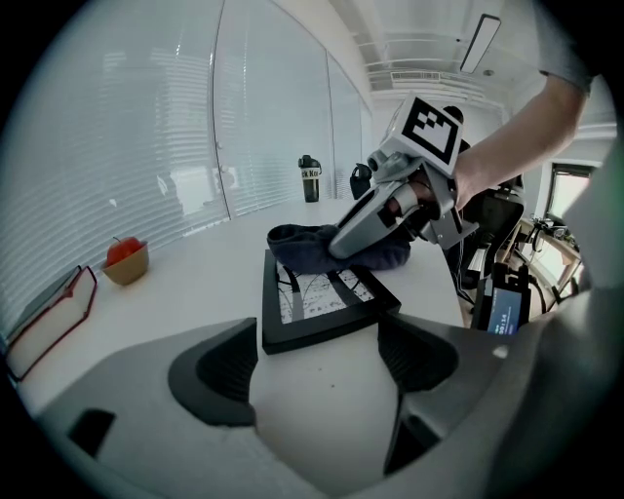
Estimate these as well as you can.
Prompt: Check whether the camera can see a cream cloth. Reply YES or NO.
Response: NO

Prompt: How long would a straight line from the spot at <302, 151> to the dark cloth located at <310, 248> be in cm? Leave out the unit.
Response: 94.0

